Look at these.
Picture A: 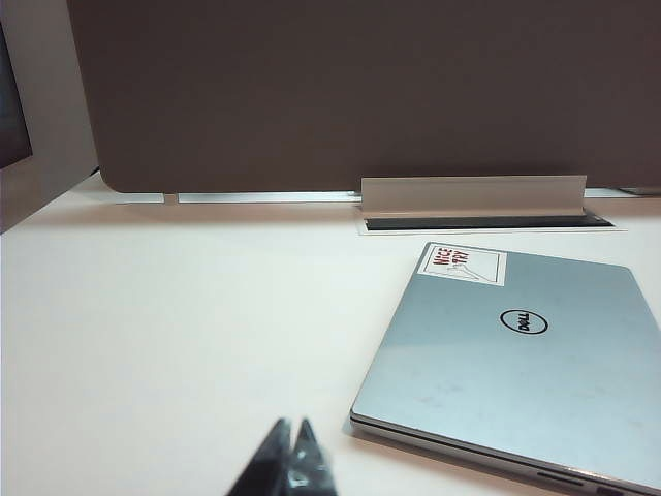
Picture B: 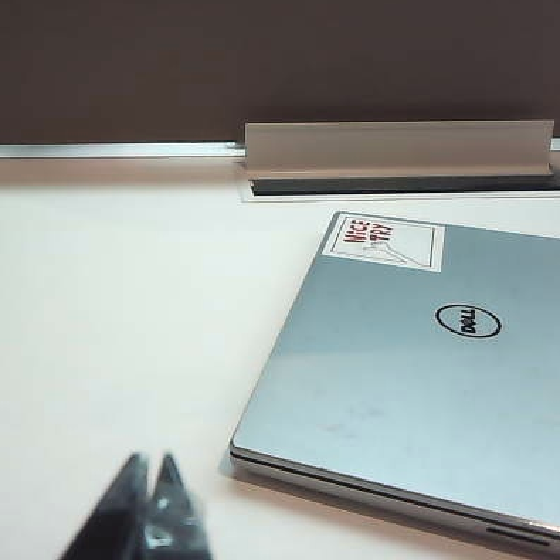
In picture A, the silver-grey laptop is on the right.
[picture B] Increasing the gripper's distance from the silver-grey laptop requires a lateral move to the left.
